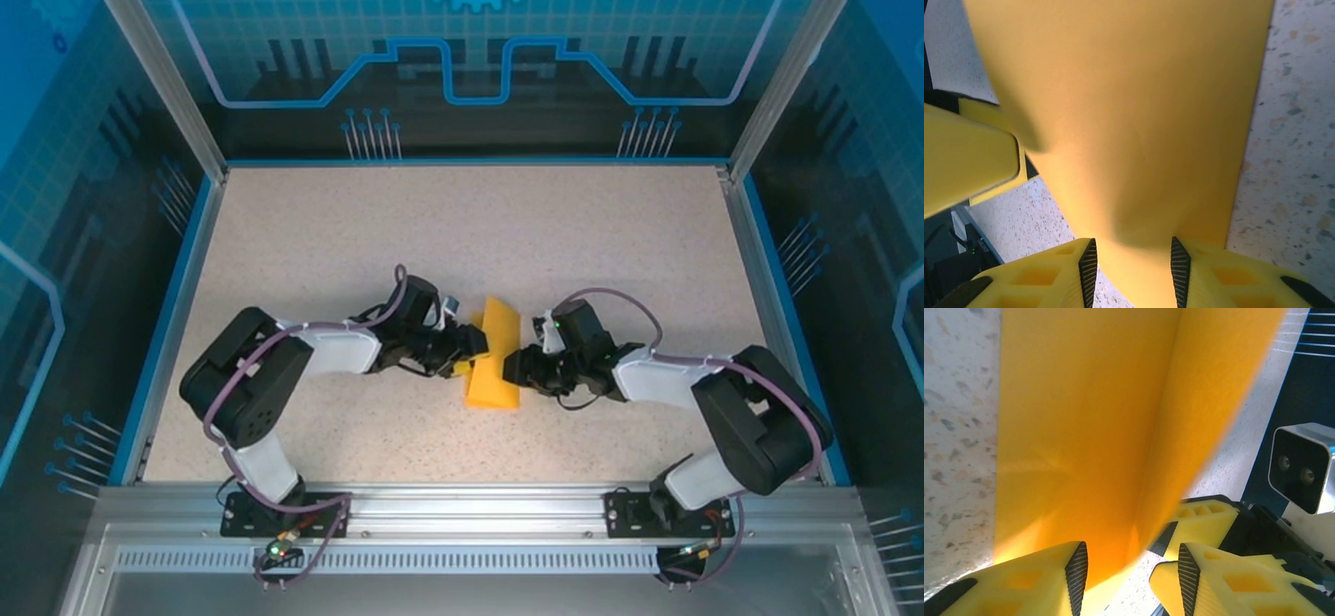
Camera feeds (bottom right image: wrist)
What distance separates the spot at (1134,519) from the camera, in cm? 17 centimeters
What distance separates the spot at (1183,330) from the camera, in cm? 13 centimeters
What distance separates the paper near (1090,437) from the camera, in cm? 11 centimeters
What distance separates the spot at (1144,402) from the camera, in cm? 13 centimeters
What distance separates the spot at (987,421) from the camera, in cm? 7 centimeters
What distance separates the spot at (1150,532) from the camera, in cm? 16 centimeters
